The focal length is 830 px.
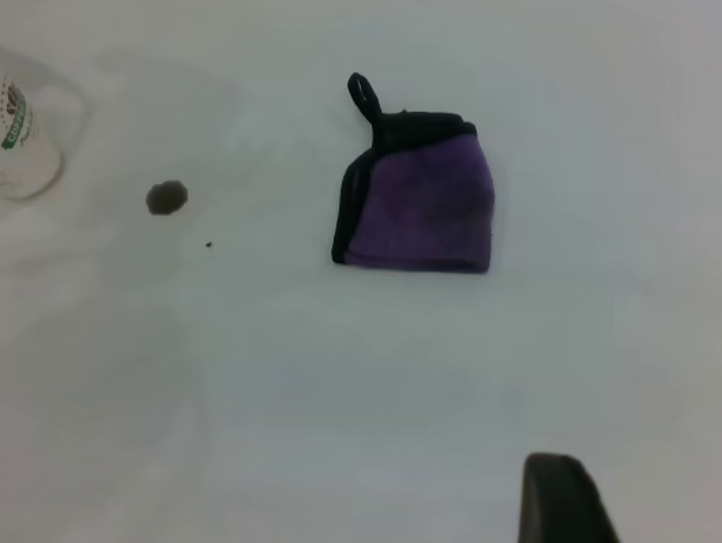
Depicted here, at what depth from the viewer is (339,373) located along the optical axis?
52.5cm

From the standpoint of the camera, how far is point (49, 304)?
0.57 meters

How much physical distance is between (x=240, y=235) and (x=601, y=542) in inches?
20.01

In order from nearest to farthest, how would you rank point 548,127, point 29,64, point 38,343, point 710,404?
point 710,404, point 38,343, point 548,127, point 29,64

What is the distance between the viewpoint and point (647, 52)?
2.139ft

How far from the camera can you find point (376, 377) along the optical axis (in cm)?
52.2

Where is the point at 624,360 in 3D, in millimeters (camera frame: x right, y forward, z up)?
(162, 515, -55)

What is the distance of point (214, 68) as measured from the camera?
26.89 inches

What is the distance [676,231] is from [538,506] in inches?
19.47

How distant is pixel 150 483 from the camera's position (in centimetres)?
49.6

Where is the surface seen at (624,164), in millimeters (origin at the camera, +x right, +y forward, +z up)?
(187, 596, 76)

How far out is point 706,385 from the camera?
502mm

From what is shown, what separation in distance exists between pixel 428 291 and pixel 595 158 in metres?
0.16

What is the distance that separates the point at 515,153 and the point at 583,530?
0.53 metres

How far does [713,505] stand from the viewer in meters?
0.46

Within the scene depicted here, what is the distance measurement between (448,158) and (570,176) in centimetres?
8.8

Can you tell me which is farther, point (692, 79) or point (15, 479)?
point (692, 79)

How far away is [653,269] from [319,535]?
0.27m

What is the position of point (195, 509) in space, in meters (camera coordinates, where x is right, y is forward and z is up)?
(-0.097, 0.485, -0.140)

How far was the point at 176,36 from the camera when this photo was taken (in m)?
0.71

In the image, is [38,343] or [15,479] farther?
[38,343]

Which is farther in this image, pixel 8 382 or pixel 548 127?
pixel 548 127

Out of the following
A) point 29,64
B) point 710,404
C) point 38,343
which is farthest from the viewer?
point 29,64
